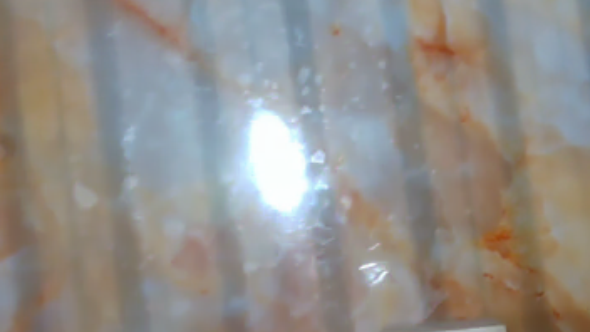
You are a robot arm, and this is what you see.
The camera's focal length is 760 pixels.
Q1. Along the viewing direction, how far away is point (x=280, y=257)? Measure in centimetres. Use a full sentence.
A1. In camera coordinates, point (x=280, y=257) has a depth of 34.7 centimetres.

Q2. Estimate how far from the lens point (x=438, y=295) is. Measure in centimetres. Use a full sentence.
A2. The distance from the camera to point (x=438, y=295) comes out to 33.7 centimetres.

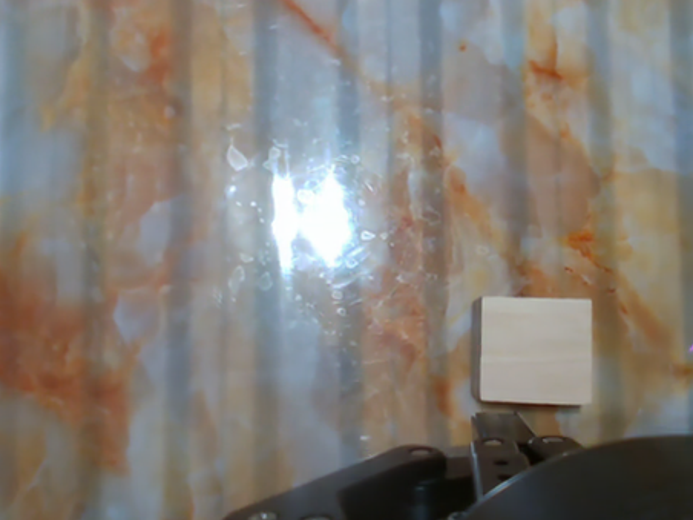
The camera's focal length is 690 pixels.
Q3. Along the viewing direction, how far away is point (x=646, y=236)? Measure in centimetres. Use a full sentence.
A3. In camera coordinates, point (x=646, y=236) has a depth of 36.2 centimetres.

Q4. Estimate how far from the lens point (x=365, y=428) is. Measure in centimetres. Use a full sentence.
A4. The distance from the camera to point (x=365, y=428) comes out to 36.2 centimetres.

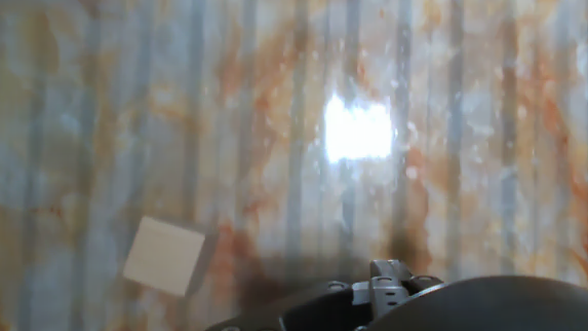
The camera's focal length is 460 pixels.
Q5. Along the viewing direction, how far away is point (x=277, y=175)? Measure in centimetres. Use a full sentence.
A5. In camera coordinates, point (x=277, y=175) has a depth of 40.0 centimetres.

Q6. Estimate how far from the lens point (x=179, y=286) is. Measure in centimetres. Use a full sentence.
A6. The distance from the camera to point (x=179, y=286) comes out to 34.9 centimetres.

